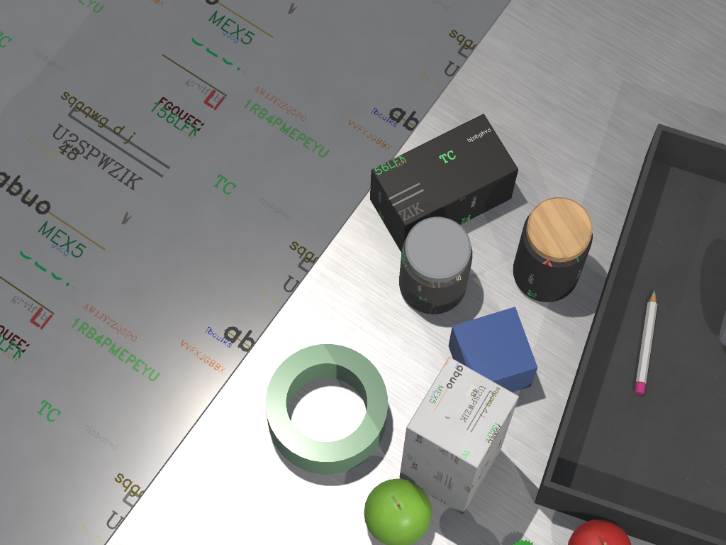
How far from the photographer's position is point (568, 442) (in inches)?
67.43

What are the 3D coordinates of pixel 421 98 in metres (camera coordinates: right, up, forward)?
(0.083, 0.247, 2.556)

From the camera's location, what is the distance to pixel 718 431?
5.638 feet

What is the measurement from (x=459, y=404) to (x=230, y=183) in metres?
1.036

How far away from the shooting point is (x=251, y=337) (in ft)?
7.978

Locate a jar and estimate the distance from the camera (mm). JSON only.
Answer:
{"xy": [552, 249], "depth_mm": 1649}

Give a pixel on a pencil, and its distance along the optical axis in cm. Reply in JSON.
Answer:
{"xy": [646, 345], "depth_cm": 173.7}

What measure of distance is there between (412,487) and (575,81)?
0.473 metres

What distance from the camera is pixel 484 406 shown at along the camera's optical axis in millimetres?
1535

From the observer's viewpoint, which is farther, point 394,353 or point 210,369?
point 210,369

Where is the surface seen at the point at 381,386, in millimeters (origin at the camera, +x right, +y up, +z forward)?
(18, -107, 1682)

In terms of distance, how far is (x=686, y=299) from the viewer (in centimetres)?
176.4

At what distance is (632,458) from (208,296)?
88.8cm

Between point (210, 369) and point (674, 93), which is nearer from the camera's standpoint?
point (674, 93)

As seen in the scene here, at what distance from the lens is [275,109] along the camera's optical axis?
100.29 inches

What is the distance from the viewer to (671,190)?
5.915 ft

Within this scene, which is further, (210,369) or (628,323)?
(210,369)

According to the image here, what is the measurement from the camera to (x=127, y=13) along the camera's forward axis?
2.596 metres

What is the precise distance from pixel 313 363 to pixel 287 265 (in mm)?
787
